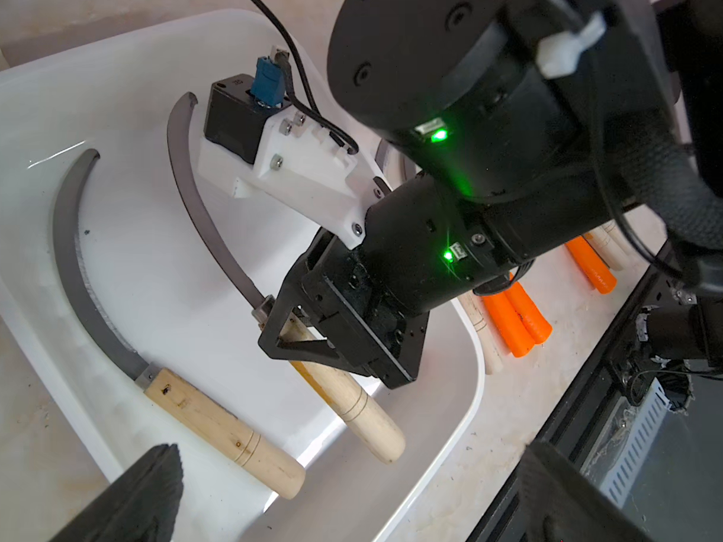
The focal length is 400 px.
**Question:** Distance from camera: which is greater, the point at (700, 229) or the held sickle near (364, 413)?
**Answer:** the held sickle near (364, 413)

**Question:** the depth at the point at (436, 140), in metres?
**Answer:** about 0.108 metres

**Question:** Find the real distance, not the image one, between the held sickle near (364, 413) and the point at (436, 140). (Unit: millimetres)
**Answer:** about 195 millimetres

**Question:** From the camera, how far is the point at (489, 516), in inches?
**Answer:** about 15.7 inches

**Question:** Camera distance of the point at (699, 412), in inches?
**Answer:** about 23.0 inches

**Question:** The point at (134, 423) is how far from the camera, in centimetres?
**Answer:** about 26.9 centimetres

